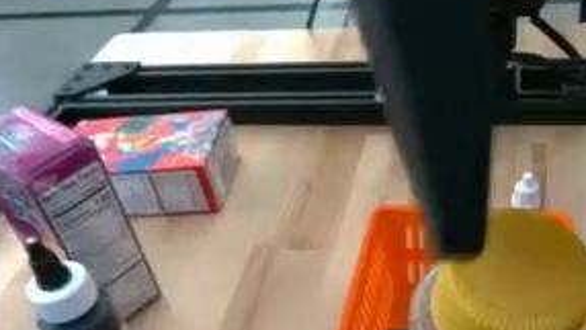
From the look of it, pixel (296, 214) is 0.481 metres from the camera.
Weighing pixel (410, 103) against pixel (320, 136) for camera distance, the nearer is pixel (410, 103).
In camera coordinates, pixel (185, 265) has a depth of 0.459 metres.
Looking through the camera, pixel (539, 322) is about 0.060 metres away.
The image puts pixel (201, 171) at a depth of 0.479 metres.
